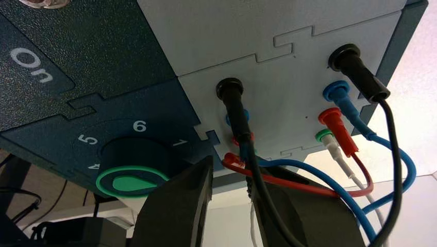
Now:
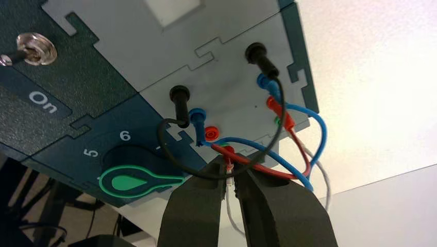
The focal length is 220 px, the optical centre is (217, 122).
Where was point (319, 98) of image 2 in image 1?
hidden
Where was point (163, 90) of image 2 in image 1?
[210, 80]
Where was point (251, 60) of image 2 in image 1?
[336, 67]
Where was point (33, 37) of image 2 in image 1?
out of view
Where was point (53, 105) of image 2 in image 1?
[47, 72]
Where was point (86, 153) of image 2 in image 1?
[81, 139]
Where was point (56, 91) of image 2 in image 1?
[57, 53]
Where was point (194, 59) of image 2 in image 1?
[267, 48]
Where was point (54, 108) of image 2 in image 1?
[48, 77]
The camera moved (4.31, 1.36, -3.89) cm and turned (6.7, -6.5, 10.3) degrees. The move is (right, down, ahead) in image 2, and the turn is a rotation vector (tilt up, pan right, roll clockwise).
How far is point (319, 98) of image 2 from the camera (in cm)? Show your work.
Match in image 1: hidden, so can't triangulate
Estimated depth ≈ 30.8 cm
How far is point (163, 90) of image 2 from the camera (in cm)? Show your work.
Match in image 1: (210, 80)
Lens distortion: small
Corrected for the turn = (210, 80) rotated by (-6.7, 6.5, -10.3) degrees = (230, 106)
Disparity in x = 230 − 163 = 67 px
Pixels from centre = 230 − 217 = 13 px
Depth = (focal length × move right − pixels from centre × move ahead) / disparity = (220 × 4.31 − 13 × (-3.89)) / 67 = (948.2 − (-50.57)) / 67 = 998.77 / 67 = 14.9 cm
